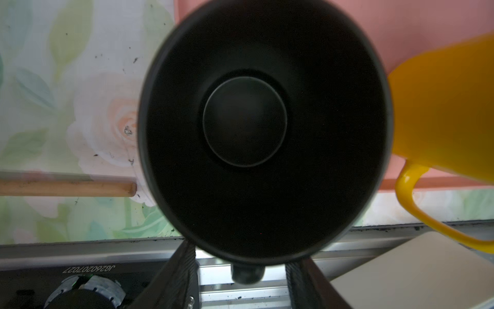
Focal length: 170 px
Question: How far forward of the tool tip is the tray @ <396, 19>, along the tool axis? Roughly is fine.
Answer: 11 cm in the pointing direction.

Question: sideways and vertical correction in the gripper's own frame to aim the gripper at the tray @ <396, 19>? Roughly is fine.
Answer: Move the gripper 13 cm right and 11 cm up.

